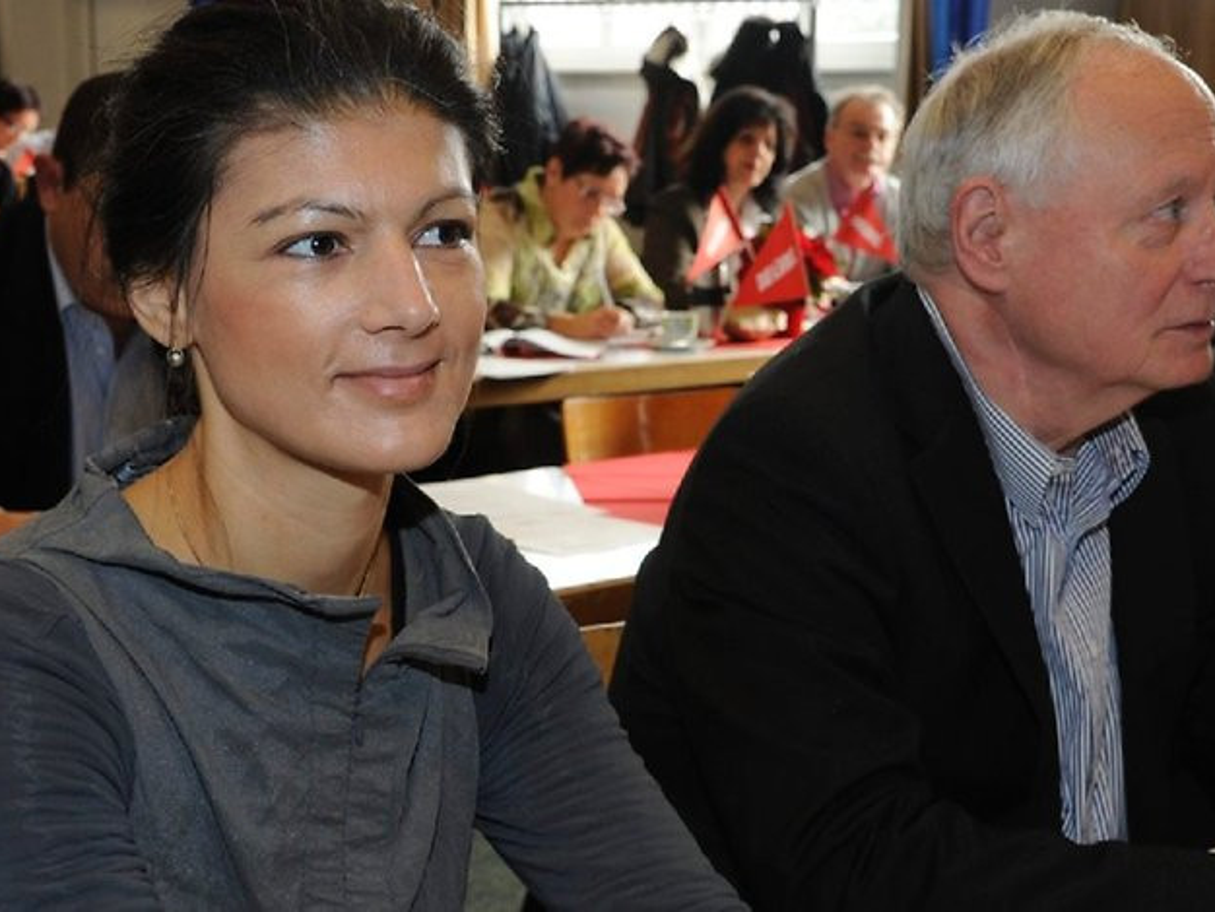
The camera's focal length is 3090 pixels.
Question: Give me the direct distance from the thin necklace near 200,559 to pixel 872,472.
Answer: Measured point to point, the thin necklace near 200,559 and pixel 872,472 are 0.56 m apart.

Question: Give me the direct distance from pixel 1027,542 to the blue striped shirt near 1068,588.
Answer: Measured point to point, pixel 1027,542 and the blue striped shirt near 1068,588 are 0.06 m apart.

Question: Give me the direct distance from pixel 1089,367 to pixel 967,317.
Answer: Measured point to point, pixel 1089,367 and pixel 967,317 are 0.11 m apart.

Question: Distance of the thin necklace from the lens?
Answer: The estimated depth of the thin necklace from the camera is 2.16 m.

